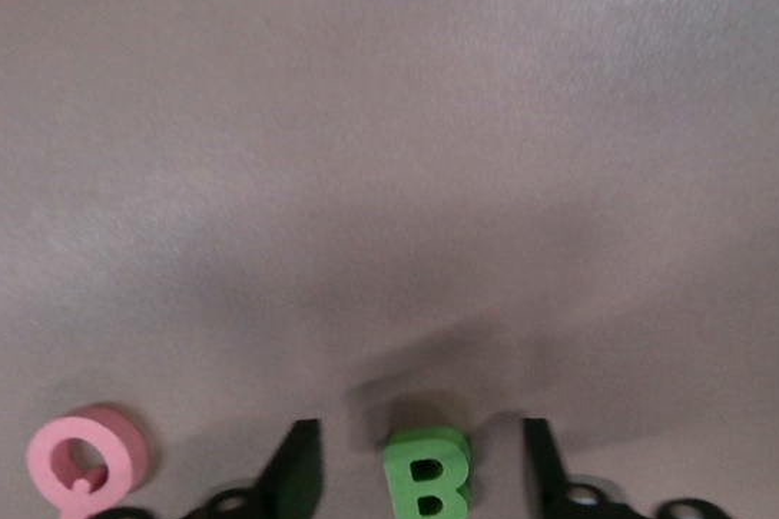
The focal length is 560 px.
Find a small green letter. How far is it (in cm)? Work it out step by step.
Location: (427, 460)
Opposite edges: (387, 481), (466, 481)
Size in pixels = 466 − 387 = 79 px
Physical size ≈ 2.3 cm
Depth = focal length × physical size / size in pixels = 560 × 2.3 / 79 = 16.3 cm
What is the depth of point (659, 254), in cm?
15.4
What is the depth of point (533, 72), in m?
0.147
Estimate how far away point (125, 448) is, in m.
0.165
